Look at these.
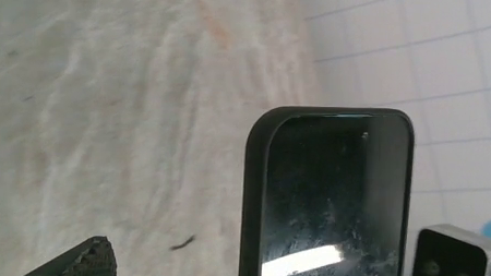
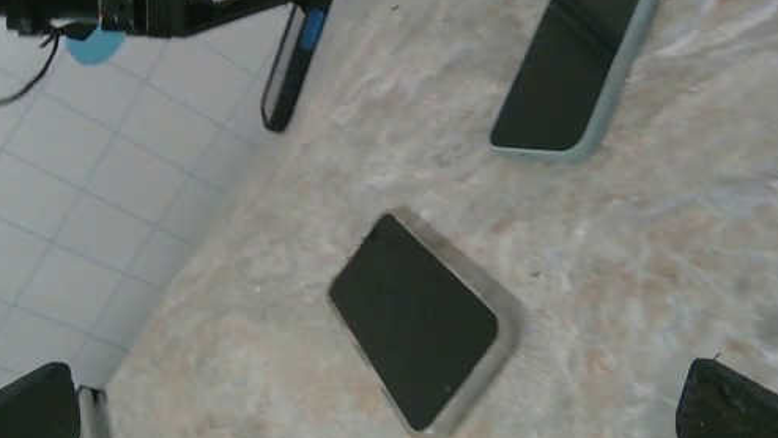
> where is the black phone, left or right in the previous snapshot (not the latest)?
right
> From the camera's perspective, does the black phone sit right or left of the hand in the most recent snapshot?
right
